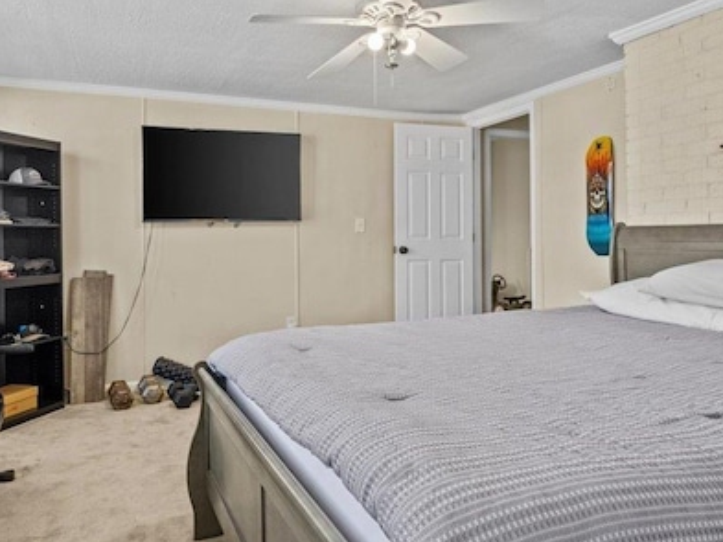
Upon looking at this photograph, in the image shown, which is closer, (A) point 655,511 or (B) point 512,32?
(A) point 655,511

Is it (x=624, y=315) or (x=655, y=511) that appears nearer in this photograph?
(x=655, y=511)

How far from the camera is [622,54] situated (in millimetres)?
3724

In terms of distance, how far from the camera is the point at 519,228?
6.55m

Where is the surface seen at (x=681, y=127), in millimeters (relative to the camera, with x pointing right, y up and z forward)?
(1739, 791, 3236)

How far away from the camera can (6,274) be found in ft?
11.5

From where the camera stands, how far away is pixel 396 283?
5.26m

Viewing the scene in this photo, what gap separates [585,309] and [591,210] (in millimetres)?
1285

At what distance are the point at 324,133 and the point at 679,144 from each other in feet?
9.02

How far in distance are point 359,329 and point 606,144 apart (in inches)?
103

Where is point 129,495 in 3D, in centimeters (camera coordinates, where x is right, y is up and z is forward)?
(-106, -102, 258)

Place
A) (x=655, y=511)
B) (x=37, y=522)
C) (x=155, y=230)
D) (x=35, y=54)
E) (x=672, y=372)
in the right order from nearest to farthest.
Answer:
(x=655, y=511) < (x=672, y=372) < (x=37, y=522) < (x=35, y=54) < (x=155, y=230)

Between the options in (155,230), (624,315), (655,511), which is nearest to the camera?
(655,511)

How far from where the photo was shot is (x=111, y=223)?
4254 millimetres

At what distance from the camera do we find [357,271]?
17.0 ft

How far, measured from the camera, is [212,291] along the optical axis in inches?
183

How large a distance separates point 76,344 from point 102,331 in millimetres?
195

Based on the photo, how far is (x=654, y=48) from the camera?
3316 mm

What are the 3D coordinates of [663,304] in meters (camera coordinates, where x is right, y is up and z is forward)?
(1.37, -0.15, 2.74)

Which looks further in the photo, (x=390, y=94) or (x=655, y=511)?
(x=390, y=94)

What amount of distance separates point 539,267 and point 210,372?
318cm

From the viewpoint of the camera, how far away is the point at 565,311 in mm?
3017

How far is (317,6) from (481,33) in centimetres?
104
